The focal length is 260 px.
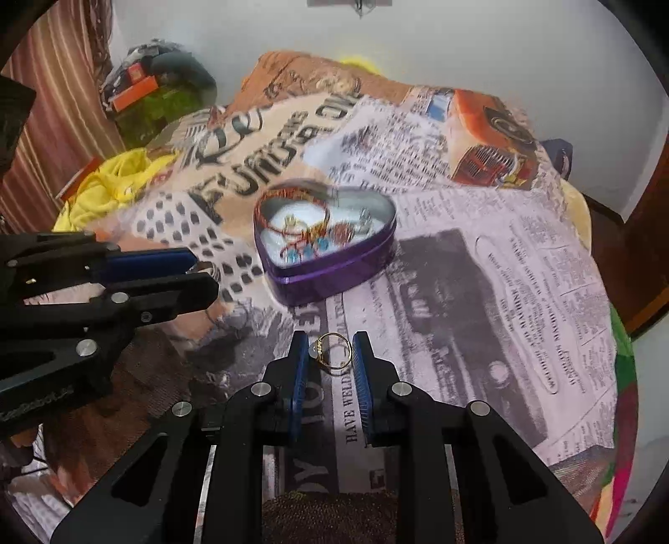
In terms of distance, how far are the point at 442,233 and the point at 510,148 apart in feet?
1.248

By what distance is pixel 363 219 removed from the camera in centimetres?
17.3

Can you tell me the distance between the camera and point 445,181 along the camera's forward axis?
0.779 ft

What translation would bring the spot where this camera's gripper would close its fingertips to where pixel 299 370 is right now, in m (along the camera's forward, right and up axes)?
(-0.042, -0.011, 0.003)

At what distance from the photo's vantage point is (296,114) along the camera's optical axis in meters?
0.292

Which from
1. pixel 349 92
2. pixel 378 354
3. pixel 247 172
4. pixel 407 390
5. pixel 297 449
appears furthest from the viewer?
pixel 349 92

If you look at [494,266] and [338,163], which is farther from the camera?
[338,163]

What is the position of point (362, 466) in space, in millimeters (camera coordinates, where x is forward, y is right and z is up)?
(90, 16, -83)

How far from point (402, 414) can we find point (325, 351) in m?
0.068

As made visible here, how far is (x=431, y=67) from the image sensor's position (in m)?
0.868

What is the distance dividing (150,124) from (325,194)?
1549mm

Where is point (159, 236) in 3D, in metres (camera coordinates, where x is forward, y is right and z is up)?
(0.170, -0.131, 0.032)

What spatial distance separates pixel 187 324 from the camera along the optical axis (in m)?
0.128

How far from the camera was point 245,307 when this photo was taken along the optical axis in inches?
6.08

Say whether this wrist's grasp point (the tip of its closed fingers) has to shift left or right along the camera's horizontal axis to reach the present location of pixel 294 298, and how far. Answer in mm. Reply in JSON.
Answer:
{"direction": "left", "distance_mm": 20}

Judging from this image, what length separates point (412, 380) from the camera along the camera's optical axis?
117 millimetres

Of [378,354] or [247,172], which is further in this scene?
[247,172]

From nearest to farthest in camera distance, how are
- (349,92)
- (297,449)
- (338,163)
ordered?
(297,449) < (338,163) < (349,92)

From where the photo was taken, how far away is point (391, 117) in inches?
10.36

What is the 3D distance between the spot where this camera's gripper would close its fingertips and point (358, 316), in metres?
0.029

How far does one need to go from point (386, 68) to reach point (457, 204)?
4.063 ft

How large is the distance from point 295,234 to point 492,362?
142 mm

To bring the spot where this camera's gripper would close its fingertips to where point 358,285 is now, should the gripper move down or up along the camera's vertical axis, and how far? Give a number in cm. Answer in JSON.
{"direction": "up", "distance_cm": 3.1}

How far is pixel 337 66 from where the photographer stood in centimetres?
46.0

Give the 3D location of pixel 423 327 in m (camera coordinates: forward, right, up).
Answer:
(0.138, 0.055, -0.029)

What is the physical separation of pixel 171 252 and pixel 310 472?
0.124 metres

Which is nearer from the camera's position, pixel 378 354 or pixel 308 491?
pixel 308 491
